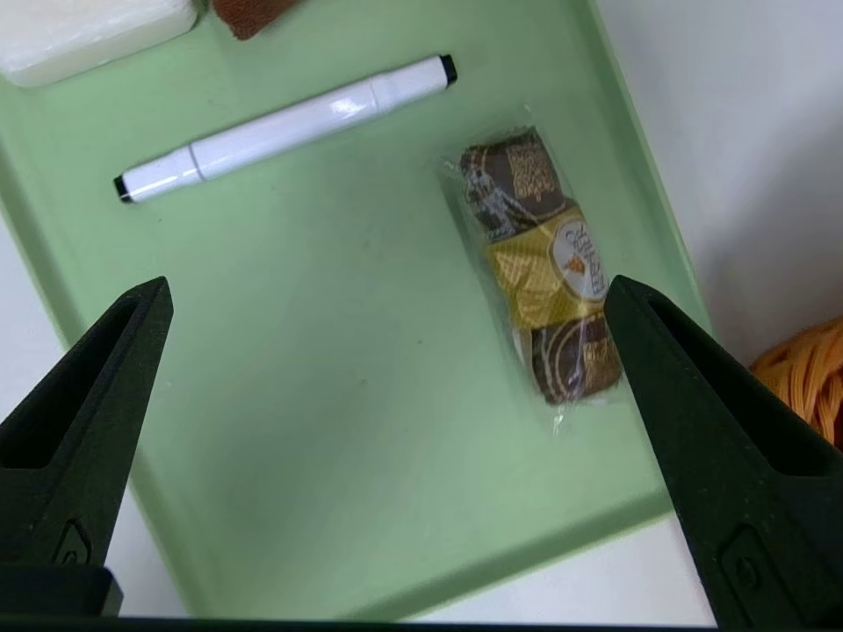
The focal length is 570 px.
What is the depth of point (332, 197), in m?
0.256
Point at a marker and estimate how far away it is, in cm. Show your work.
Pixel: (370, 97)
Edges: (117, 191), (455, 68)
Size in pixels = √((455 - 117)² + (191 - 68)²) = 360 px
Real size ≈ 15.2 cm
Distance = focal length · real size / size in pixels = 570 · 15.2 / 360 = 24.1 cm
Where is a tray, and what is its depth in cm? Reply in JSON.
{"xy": [357, 481], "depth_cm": 26.8}
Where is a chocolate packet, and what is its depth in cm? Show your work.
Pixel: (522, 213)
Edges: (486, 143), (602, 395)
Size in pixels = √((602 - 486)² + (395 - 143)²) = 277 px
Real size ≈ 11.4 cm
Distance = focal length · real size / size in pixels = 570 · 11.4 / 277 = 23.5 cm
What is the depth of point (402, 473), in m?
0.268
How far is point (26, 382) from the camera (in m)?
0.264
